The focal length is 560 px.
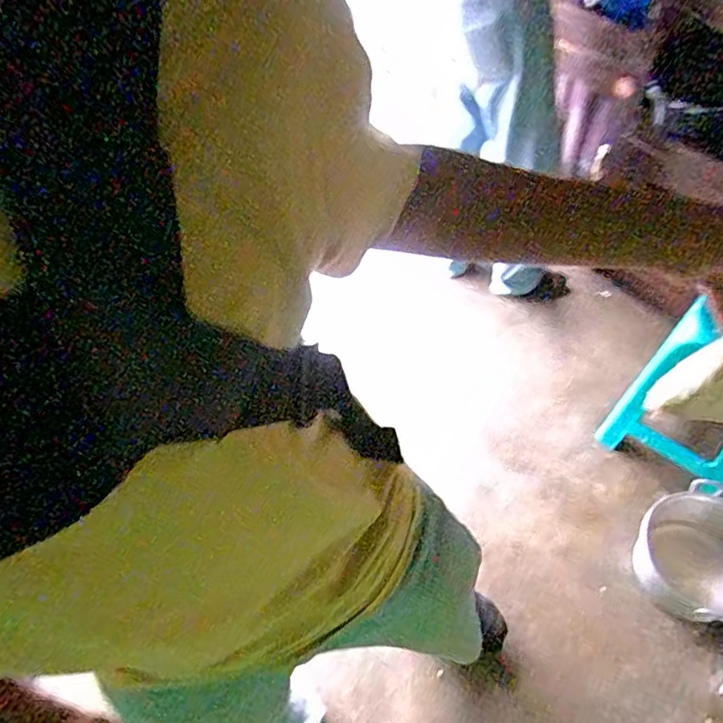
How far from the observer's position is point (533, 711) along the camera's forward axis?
3.771 feet

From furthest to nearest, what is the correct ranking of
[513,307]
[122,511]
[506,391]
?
[513,307], [506,391], [122,511]

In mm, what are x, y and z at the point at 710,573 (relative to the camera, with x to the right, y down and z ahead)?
(748, 454, 1178)

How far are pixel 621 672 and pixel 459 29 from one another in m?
1.455

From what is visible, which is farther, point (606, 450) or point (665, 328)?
point (665, 328)

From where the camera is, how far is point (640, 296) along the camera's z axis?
1.718m

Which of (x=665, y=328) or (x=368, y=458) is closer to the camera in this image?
(x=368, y=458)

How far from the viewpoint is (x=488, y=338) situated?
171.1 cm

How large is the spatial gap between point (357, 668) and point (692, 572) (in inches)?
29.61

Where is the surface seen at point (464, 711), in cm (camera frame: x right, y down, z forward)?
(21.6, 73.0, 115.6)

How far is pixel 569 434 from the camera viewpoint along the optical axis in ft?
4.920

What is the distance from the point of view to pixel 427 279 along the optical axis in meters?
1.834

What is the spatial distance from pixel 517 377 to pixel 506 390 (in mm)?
60

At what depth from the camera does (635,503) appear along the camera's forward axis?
4.363 ft

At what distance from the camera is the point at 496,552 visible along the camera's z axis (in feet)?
4.353

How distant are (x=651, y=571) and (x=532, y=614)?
11.16 inches

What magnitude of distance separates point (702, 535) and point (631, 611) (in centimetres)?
23.2

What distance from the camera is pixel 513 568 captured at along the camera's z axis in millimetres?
1304

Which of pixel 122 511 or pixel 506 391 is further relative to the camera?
pixel 506 391

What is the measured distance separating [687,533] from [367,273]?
1169 mm

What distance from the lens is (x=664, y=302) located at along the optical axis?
168.5 centimetres

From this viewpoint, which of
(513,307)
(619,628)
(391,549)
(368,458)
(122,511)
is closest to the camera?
(122,511)

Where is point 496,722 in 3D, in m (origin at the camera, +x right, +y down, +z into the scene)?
(0.280, 0.745, 1.141)
